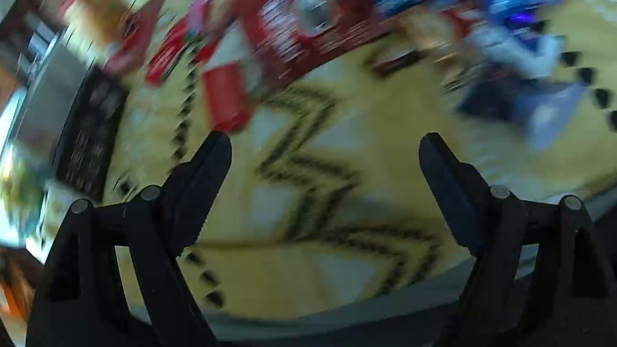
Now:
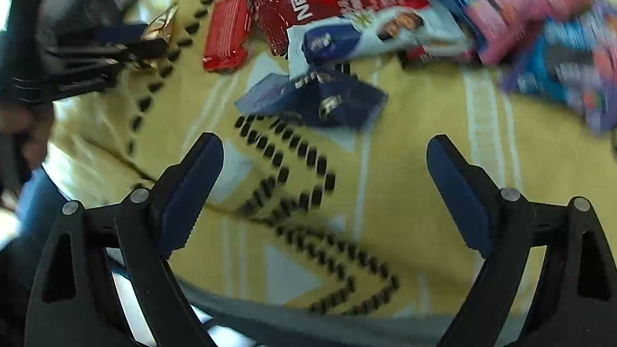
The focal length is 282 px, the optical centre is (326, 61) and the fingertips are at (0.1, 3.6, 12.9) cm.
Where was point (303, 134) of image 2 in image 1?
[319, 154]
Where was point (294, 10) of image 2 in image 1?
[283, 58]
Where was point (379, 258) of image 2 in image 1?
[417, 225]
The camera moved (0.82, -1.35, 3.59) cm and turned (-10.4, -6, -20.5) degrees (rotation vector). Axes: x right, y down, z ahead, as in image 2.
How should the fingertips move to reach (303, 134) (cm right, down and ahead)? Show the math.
Same point in image 1: (319, 154)
Lens distortion: small
With the camera's turn undone = (319, 154) rotated by (10.4, 6, 20.5) degrees = (326, 98)
Shift in y = 98 - 134 = -36 px
Pixels from centre = 98 - 61 = 37 px
Depth = (focal length * move down - pixels from centre * move ahead) / shift = (282 * (-1.35) - 37 * 3.59) / (-36) = (-380.7 - 132.83) / (-36) = -513.53 / (-36) = 14.3 cm
Right of the camera = (x - centre x) * depth / focal length = (303 - 326) * 14.3 / 282 = -1.2 cm
Down from the camera = (y - centre y) * depth / focal length = (134 - 61) * 14.3 / 282 = 3.7 cm
Offset = (right, down, depth) - fingertips = (-1.2, 3.7, 14.3) - (0.1, 3.6, 12.9) = (-1.3, 0.1, 1.4) cm
Between the fingers? maybe
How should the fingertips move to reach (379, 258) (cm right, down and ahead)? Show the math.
Same point in image 1: (417, 225)
Lens distortion: too large to triangulate
Estimated depth: about 11.0 cm
Right of the camera: about 2.6 cm
Down from the camera: about 9.5 cm
Offset = (right, down, depth) - fingertips = (2.6, 9.5, 11.0) - (0.1, 3.6, 12.9) = (2.5, 5.9, -1.9) cm
Between the fingers? no
